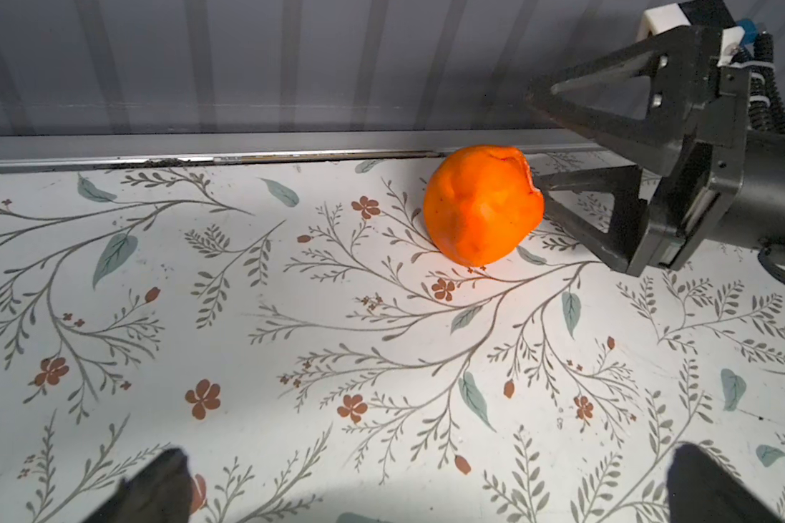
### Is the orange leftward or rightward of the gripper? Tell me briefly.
Confirmed: right.

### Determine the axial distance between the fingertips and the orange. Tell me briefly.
18.6 centimetres ahead.

